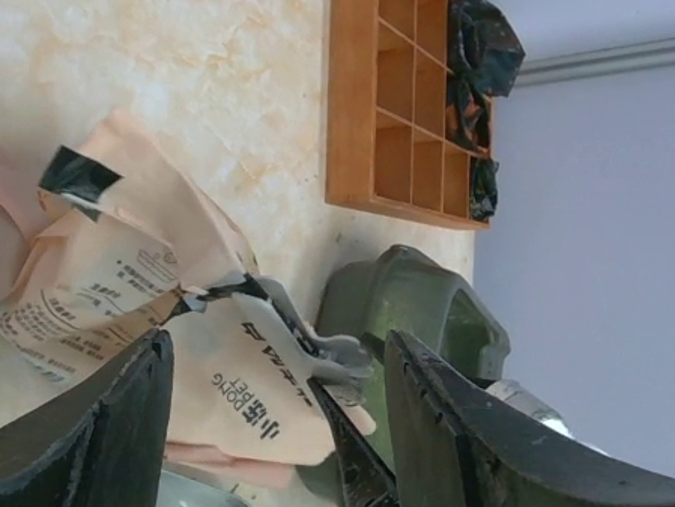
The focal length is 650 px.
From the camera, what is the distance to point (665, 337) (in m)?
0.92

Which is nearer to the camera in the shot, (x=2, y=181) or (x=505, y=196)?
(x=2, y=181)

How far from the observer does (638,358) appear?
0.93 metres

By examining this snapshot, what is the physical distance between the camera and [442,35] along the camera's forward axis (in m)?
0.76

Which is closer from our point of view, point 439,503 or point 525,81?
point 439,503

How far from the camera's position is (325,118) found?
0.63 metres

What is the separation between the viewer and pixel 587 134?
99.3cm

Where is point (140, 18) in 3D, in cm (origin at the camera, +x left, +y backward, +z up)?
(13.2, -42.4, 15.7)

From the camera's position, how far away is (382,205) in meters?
0.64

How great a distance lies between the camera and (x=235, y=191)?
0.51 m

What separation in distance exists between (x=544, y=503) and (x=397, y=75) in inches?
26.10

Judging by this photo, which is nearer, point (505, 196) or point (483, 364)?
point (483, 364)

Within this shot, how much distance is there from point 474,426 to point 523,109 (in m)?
1.02

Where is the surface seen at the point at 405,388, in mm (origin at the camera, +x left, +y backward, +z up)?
(-13, -126, -26)

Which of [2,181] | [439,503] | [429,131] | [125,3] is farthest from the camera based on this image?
[429,131]

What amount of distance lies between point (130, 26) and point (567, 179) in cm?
75.3

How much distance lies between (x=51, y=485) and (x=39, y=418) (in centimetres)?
2.7

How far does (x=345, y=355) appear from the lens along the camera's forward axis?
31.3 centimetres

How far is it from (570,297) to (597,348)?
0.266 ft

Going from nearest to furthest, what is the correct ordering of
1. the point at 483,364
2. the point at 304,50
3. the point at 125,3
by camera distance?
1. the point at 125,3
2. the point at 304,50
3. the point at 483,364

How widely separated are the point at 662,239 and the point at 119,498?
3.166ft

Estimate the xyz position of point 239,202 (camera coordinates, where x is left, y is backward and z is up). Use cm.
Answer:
(7.9, -51.6, 4.1)

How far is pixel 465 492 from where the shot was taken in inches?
3.44
